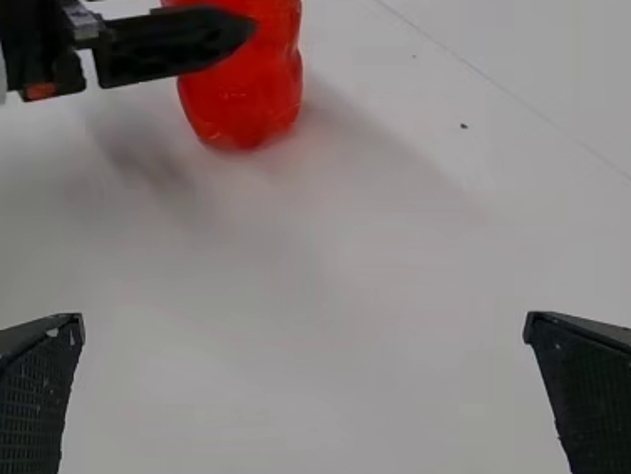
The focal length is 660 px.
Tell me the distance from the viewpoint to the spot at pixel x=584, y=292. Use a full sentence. The distance from the camera to the spot at pixel x=584, y=292 is 27.2 centimetres.
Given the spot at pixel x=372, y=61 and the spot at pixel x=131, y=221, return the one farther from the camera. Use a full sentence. Between the spot at pixel x=372, y=61 and the spot at pixel x=131, y=221, the object deeper in the scene is the spot at pixel x=372, y=61.
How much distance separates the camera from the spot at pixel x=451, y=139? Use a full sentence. The camera is separated from the spot at pixel x=451, y=139 by 34.5 centimetres.
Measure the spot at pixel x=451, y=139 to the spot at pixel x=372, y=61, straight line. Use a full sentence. The straight-line distance between the spot at pixel x=451, y=139 and the spot at pixel x=372, y=61 is 8.3 centimetres.
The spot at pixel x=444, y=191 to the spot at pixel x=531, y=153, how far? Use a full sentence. distance from the spot at pixel x=444, y=191 to the spot at pixel x=531, y=153 is roughly 5.2 centimetres
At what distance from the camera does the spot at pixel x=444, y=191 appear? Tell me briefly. The depth of the spot at pixel x=444, y=191 is 31.7 centimetres.
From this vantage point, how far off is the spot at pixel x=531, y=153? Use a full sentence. Judging by eye, the spot at pixel x=531, y=153 is 33.6 centimetres from the camera.
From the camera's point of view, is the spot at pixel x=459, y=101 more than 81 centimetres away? No.
